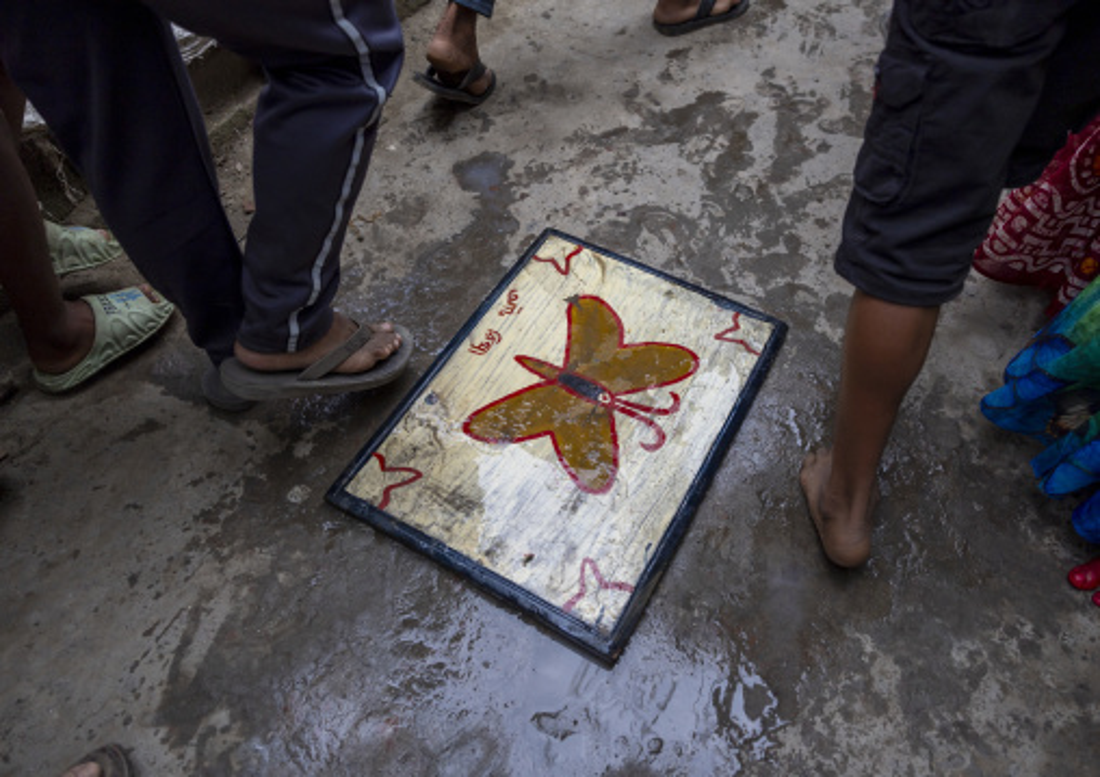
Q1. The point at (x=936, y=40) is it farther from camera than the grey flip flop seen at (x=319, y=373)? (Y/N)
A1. N

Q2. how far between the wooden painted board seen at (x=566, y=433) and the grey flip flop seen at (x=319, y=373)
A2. about 35.1 cm

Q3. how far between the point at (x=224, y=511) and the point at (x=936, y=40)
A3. about 101.1 cm

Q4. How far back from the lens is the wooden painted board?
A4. about 126.7 cm

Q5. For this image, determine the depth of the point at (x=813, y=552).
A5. about 116.9 cm

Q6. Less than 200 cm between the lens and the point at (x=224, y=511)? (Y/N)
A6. Y

